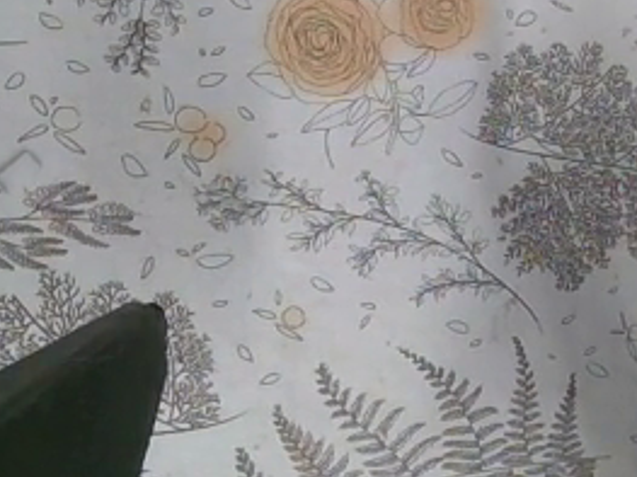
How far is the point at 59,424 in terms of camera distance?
0.115m

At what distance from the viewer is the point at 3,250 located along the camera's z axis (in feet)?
0.971

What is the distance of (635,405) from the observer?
350mm

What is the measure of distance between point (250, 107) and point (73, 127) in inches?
2.12

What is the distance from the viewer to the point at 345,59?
314 millimetres

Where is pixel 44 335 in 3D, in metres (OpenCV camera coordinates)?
(-0.082, 0.029, 0.301)

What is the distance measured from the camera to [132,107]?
0.300 meters

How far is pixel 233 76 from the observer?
12.06 inches

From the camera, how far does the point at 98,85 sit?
0.976 ft

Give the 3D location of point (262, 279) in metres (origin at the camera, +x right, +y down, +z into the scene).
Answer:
(-0.017, 0.013, 0.314)

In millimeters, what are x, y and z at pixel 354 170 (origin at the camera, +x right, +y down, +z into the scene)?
(13, -23, 317)

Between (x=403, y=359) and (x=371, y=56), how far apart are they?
0.104 meters

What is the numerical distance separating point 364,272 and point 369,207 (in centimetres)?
2.2

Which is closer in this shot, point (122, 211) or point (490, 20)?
point (122, 211)

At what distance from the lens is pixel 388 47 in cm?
31.6

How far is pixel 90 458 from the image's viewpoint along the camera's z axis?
12.6 centimetres

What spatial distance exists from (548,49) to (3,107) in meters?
0.181

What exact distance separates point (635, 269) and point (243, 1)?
173mm

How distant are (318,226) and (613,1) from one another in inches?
5.42
